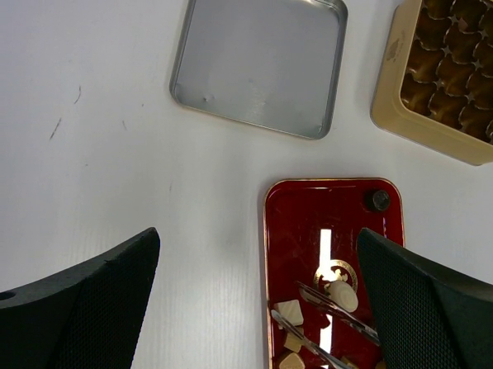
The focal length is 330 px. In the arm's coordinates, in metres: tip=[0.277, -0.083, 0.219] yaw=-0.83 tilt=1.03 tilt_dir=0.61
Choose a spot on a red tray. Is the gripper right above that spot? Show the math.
Red tray: pixel (301, 208)
Spot straight below the gripper: (218, 243)
Gap right in the image ≈ 0.092 m
Gap up in the image ≈ 0.040 m
Image right, in the arm's axes = (cos(yaw), sin(yaw)) = (cos(-0.83), sin(-0.83)) = (0.675, -0.738)
Image up, in the arm's axes = (-sin(yaw), cos(yaw)) = (0.738, 0.675)
Move = gap right × image right + gap up × image up = 0.092 × (0.675, -0.738) + 0.040 × (0.738, 0.675) = (0.092, -0.041) m
Target = tip + move = (0.277, -0.083) + (0.092, -0.041) = (0.369, -0.124) m
Distance to move = √(0.092² + (-0.041)²) = 0.101 m
Lined up (within 0.02 m)? 0.101 ≥ 0.02, so no
